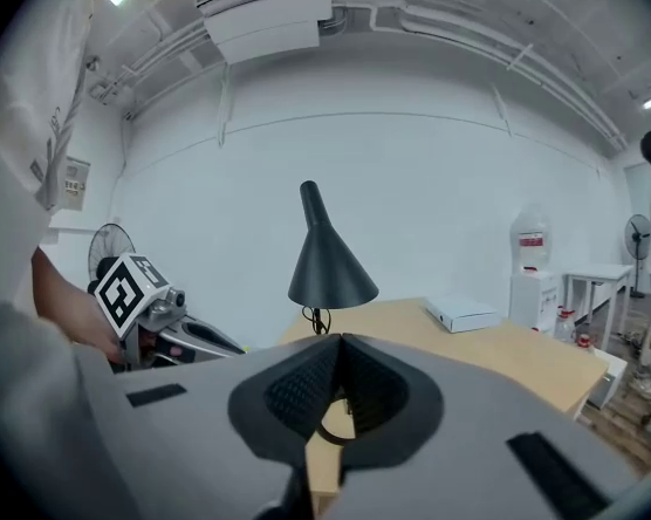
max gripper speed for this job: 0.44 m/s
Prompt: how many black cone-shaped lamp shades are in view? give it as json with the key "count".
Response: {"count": 1}

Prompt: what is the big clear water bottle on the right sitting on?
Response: it's sitting on top of a white water dispenser.

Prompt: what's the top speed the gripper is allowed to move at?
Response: the gripper's top speed is 0.44 m/s.

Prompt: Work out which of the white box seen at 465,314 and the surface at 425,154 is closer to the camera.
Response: the white box seen at 465,314

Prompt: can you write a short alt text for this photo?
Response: a wide-angle view from a gripper facing a wooden-topped table with a black lamp in a white-walled room.

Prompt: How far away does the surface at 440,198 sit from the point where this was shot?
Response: around 105.2cm

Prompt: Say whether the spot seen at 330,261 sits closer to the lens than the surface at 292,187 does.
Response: yes

